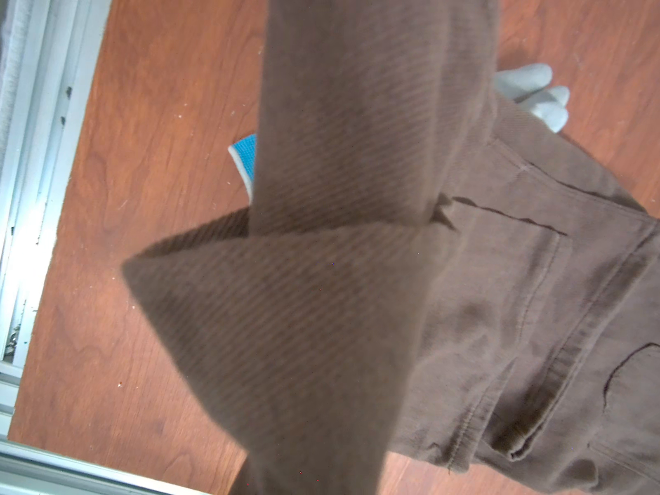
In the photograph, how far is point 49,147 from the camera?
20.1 cm

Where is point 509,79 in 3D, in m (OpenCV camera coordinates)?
(0.132, -0.116, 0.218)

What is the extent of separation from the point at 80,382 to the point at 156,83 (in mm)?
230

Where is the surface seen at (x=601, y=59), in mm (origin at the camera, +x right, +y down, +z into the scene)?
(205, -134, 229)

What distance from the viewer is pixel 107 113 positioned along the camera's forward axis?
0.600ft

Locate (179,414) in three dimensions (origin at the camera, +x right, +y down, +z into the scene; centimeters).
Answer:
(-13.3, 13.8, 23.1)

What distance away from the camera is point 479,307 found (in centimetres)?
23.3

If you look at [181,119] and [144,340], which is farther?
[144,340]

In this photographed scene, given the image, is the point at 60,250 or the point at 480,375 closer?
the point at 60,250

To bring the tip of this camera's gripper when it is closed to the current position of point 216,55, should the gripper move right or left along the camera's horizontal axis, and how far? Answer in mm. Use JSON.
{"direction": "left", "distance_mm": 71}

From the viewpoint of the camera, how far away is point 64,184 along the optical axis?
202 millimetres

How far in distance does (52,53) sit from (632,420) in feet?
1.943

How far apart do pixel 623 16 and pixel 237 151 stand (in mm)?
300

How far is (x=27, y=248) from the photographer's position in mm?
210

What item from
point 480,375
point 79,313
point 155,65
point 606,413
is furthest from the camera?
point 606,413

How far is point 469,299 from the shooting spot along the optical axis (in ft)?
0.755

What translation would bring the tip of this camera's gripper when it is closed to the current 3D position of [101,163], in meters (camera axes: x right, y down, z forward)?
(-0.156, -0.109, 0.094)

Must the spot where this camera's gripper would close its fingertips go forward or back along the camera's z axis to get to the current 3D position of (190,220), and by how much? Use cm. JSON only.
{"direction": "forward", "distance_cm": 10.9}

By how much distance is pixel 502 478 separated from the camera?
295mm

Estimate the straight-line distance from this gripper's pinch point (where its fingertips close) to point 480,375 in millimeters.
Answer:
215

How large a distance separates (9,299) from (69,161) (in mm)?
126

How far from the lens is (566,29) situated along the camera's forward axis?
22.1 cm

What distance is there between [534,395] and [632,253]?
0.462ft

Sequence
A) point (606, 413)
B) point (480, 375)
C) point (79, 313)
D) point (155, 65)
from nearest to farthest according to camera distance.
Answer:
point (155, 65) < point (79, 313) < point (480, 375) < point (606, 413)

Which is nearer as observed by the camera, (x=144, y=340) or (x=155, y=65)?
(x=155, y=65)

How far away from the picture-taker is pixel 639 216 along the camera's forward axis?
24.7 centimetres

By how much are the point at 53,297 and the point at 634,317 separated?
49.5 centimetres
